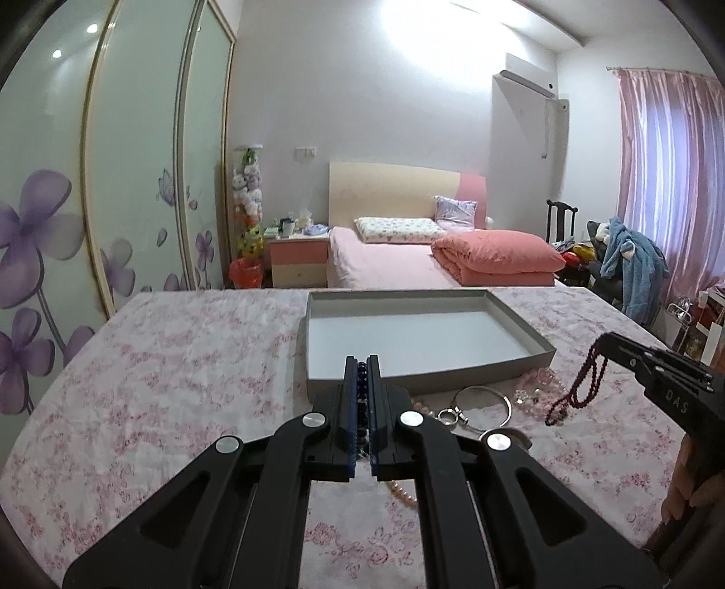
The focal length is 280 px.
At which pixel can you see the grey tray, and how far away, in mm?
(426, 332), 414 mm

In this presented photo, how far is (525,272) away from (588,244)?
50.23 inches

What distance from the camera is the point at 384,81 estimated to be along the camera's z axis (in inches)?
75.56

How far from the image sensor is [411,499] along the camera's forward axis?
177 millimetres

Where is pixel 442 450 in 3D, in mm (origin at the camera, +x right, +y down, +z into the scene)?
(20, 39, 60)

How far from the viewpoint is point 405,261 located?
1.69m

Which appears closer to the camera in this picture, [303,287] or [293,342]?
[293,342]

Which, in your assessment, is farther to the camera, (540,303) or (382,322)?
(540,303)

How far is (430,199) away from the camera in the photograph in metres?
2.35

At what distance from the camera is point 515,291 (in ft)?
1.92

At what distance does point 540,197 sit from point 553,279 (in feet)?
6.01

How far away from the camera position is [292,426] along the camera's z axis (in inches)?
2.82

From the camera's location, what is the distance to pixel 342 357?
0.35 m

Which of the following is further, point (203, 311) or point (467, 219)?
point (467, 219)

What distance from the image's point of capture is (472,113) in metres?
2.14

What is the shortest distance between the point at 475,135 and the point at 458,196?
685 millimetres

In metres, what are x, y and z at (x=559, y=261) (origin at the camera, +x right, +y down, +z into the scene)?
(1.165, -0.196, 1.339)

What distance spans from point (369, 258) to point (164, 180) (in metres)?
1.27

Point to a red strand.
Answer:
[585,385]
